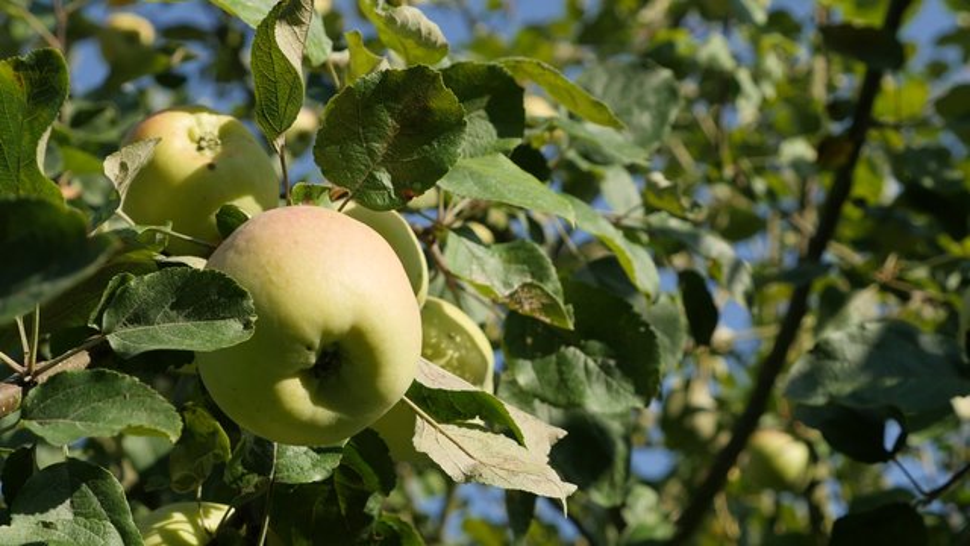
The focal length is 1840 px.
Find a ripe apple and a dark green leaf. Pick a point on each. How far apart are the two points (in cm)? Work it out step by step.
Ripe apple: pixel (314, 328), depth ≈ 54.7 cm
Dark green leaf: pixel (97, 408), depth ≈ 55.2 cm
Offset across the image ≈ 7.0 cm
Depth offset = 55.2 − 54.7 = 0.5 cm
Straight-line distance = √(offset across the image² + depth offset²) = √(7.0² + 0.5²) = 7.0 cm
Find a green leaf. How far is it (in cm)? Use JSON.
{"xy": [490, 446], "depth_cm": 61.6}
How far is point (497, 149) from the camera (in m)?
0.694
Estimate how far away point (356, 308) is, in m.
0.554
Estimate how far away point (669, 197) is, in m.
0.816
